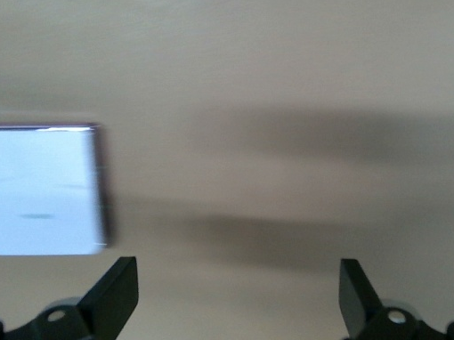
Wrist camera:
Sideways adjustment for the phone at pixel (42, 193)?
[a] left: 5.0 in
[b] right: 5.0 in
[a] left: 5.0 in
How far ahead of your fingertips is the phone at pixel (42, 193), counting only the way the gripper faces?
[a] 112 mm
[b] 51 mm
[b] 51 mm
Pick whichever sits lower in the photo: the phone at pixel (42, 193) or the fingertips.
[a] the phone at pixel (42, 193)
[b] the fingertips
[b] the fingertips
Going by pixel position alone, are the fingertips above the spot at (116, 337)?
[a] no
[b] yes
[b] yes
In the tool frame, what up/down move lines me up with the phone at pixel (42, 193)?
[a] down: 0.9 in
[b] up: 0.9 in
[b] up: 0.9 in
